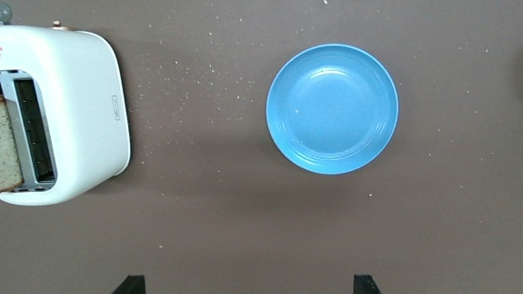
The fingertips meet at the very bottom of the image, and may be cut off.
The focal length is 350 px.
Operator: Which way should I jog the tool to line it up with the slice at pixel (x=0, y=170), left or right?
Robot: That's left.
Operator: how far to strafe and how far to raise or lower to aim at the toaster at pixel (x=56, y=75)
Roughly is fine.
Robot: Roughly 0.25 m left and 0.13 m up.
Operator: Could you work out how far sideways the hand has to go to line up with the blue plate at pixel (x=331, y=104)? Roughly is fine.
Robot: Roughly 0.10 m right.
Operator: What's the forward offset of the blue plate from the fingertips along the tool axis? Roughly is fine.
Robot: Roughly 0.39 m ahead of the tips.
Operator: What forward advance puts the fingertips level with the slice at pixel (x=0, y=170)? Roughly is fine.
Robot: 0.25 m ahead.
